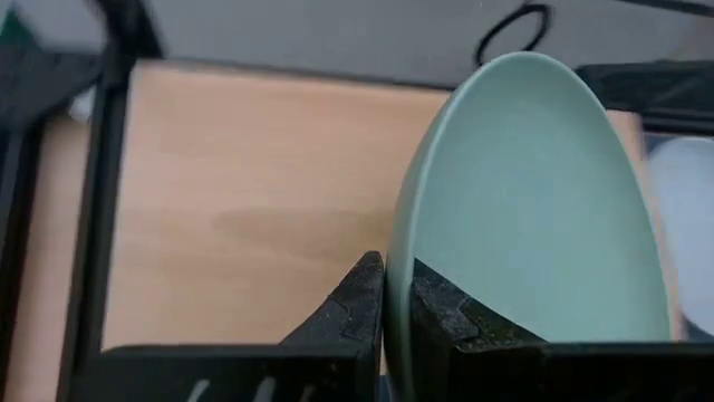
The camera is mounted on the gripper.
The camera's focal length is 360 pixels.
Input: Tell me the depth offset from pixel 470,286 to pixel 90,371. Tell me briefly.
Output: I'd say -10.4 cm.
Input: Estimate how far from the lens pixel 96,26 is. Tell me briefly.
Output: Approximately 23.6 cm.
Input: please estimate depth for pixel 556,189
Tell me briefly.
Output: I'd say 17.6 cm.
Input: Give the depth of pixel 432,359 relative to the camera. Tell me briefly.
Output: It's about 6.7 cm away.
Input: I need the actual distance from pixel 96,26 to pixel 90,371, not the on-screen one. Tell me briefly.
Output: Somewhere around 28.3 cm.
